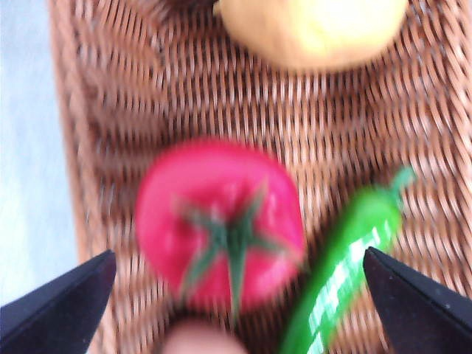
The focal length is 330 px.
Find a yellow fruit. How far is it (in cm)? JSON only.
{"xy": [313, 29], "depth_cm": 15.7}
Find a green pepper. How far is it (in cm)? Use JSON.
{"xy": [346, 269], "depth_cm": 18.6}
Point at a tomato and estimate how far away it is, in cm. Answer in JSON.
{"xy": [221, 225], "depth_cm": 14.4}
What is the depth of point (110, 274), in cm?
11.8
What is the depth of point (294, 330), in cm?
19.3
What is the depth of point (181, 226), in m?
0.14
